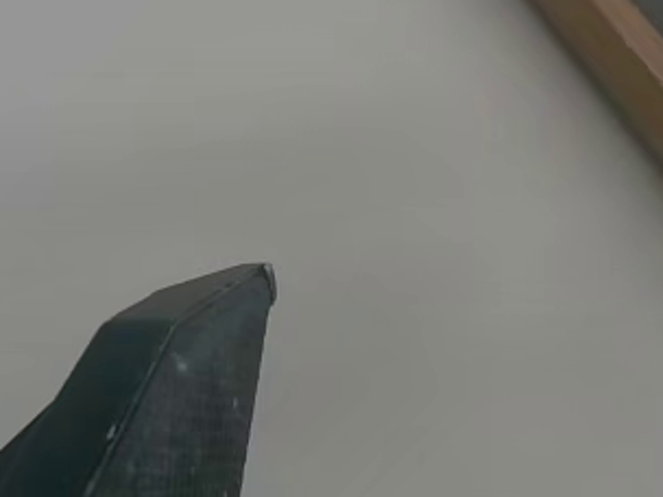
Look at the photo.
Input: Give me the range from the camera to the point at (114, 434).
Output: Approx. 6.6 centimetres
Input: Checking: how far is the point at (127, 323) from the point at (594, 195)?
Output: Approx. 15.3 centimetres
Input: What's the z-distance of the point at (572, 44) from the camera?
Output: Approx. 22.4 centimetres
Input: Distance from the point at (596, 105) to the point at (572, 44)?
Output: Approx. 1.8 centimetres
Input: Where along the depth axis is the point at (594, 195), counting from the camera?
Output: Approx. 20.6 centimetres
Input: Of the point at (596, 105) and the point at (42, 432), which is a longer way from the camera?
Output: The point at (596, 105)
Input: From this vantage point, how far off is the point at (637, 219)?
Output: Approx. 20.2 centimetres
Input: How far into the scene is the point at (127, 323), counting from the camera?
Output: Approx. 7.9 centimetres
